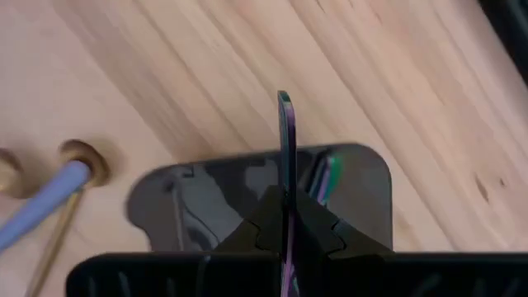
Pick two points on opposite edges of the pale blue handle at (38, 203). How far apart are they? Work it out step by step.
True size ≈ 1.7 cm
Opposite edges: (33, 197), (48, 214)
Size in pixels = √((48 - 33)² + (214 - 197)²) = 23 px
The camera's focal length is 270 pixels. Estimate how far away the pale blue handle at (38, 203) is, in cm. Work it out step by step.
Depth = focal length · true size / size in pixels = 270 · 1.7 / 23 = 20.0 cm
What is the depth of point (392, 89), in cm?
23.0
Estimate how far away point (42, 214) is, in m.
0.20
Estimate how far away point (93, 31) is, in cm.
20.2
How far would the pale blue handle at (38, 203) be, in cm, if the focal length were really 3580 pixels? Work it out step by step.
Depth = focal length · true size / size in pixels = 3580 · 1.7 / 23 = 264.6 cm
